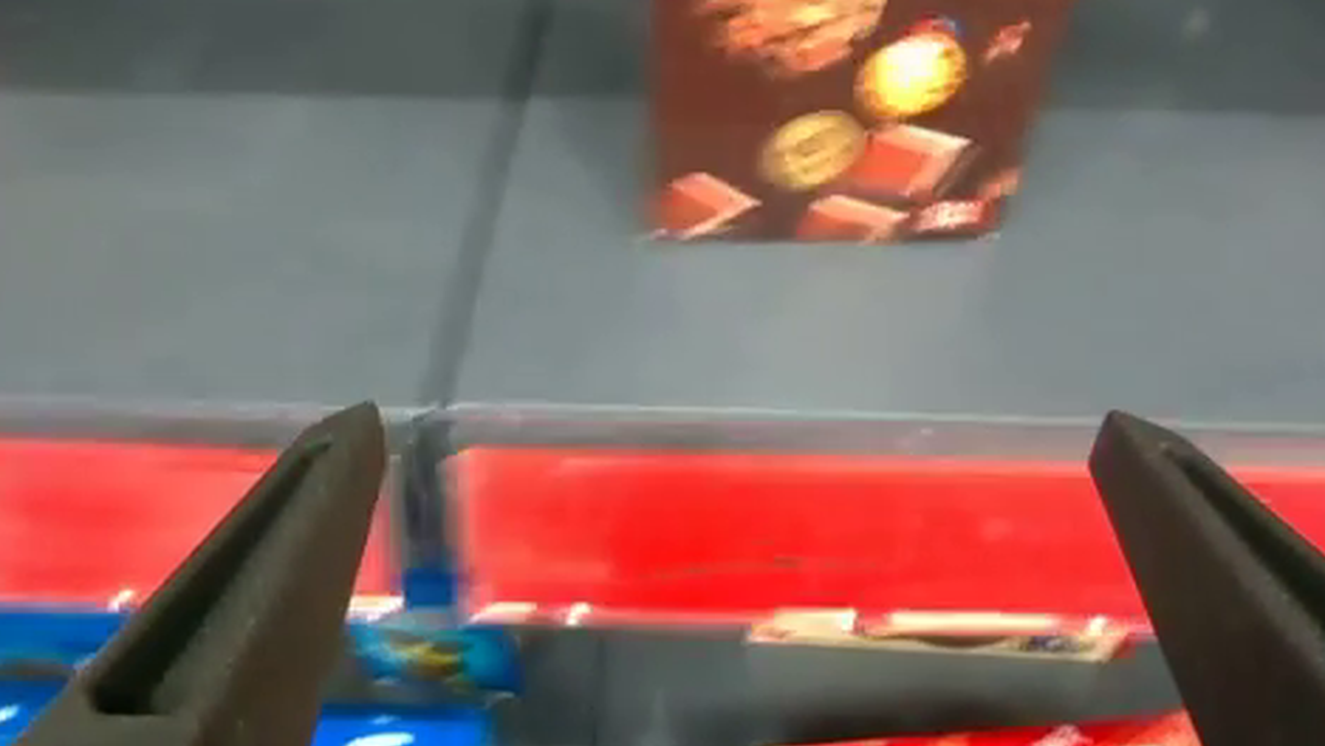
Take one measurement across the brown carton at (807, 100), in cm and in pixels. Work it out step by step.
Physical span ≈ 8.9 cm
Opposite edges: (651, 100), (1038, 100)
Apparent span = 1038 - 651 = 387 px
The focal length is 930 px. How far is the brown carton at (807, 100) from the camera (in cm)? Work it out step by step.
Distance = focal length * physical span / apparent span = 930 * 8.9 / 387 = 21.4 cm
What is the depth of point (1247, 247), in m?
0.242
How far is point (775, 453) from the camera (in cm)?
19.9
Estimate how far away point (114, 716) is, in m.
0.073
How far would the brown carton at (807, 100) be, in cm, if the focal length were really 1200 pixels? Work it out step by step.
Distance = focal length * physical span / apparent span = 1200 * 8.9 / 387 = 27.6 cm
